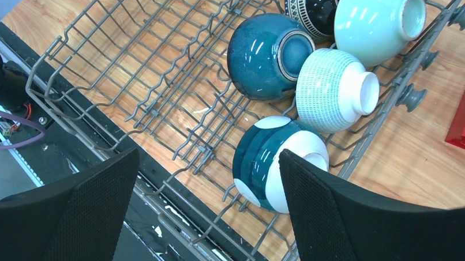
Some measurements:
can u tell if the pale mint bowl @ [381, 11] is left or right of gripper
Right.
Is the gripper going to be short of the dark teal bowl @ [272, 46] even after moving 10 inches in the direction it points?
No.
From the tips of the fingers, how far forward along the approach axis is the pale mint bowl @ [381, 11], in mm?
Roughly 203 millimetres.
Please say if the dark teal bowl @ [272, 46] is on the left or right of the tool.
Right.
